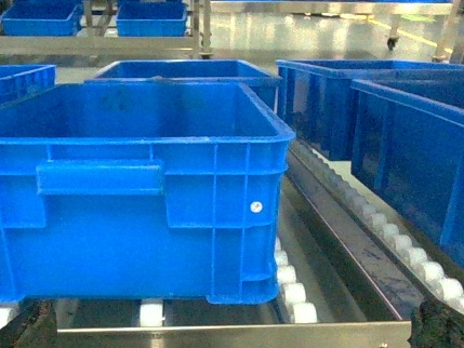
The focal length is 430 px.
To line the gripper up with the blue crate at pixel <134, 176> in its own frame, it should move 6cm to the left and 8cm down.
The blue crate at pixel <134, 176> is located 26cm from the end effector's fingertips.
